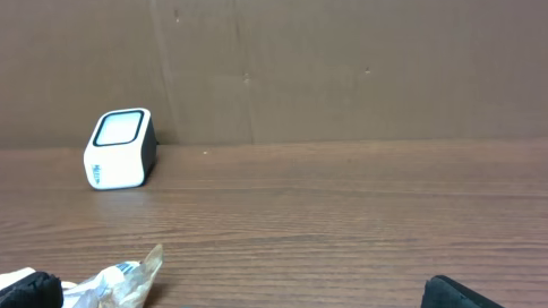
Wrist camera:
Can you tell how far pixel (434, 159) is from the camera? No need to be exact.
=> That's 54 cm.
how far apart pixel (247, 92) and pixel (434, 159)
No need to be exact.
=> My estimate is 31 cm.
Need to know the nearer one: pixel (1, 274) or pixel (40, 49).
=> Pixel (1, 274) is in front.
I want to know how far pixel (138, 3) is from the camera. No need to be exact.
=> About 59 cm from the camera.
